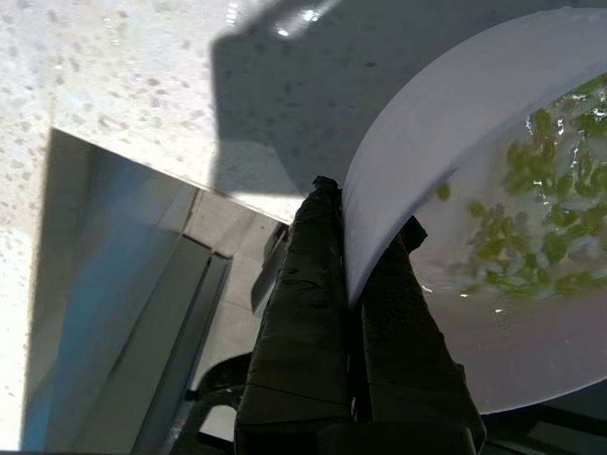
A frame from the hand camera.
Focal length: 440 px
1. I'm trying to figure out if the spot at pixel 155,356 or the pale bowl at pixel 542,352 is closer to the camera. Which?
The pale bowl at pixel 542,352 is closer.
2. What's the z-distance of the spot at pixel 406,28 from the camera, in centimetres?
Approximately 12.9 cm.
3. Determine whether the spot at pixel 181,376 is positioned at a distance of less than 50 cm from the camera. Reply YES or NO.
NO
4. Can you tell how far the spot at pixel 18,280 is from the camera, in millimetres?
It's 201 mm away.
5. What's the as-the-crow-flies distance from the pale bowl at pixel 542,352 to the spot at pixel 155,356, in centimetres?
94.3 cm
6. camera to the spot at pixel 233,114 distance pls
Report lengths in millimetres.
Approximately 147 mm.
